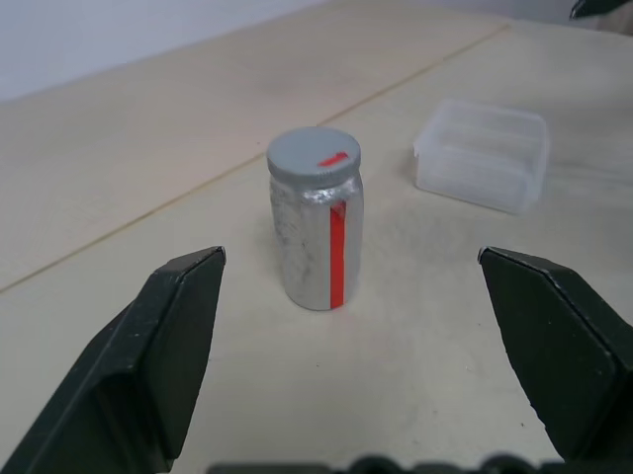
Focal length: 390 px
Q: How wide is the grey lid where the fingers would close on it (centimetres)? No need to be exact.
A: About 5 cm
